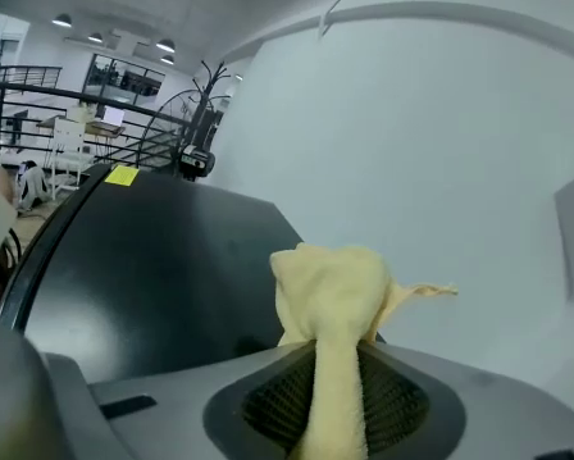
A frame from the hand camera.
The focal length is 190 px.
The spot at (442, 123) or the spot at (338, 103), farther from camera? Answer in JSON. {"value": "spot at (338, 103)"}
how far apart the spot at (338, 103) and the spot at (469, 278)
I need it in m. Answer in JSON. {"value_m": 0.761}
The spot at (469, 278) vs the spot at (294, 201): is the first one farther from the camera? Answer in JSON. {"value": false}
the depth at the spot at (487, 355), in m? Answer in JSON. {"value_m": 0.225}
what is distance of the spot at (483, 345) to the camera
I need it in m. Answer in JSON. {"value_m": 0.239}
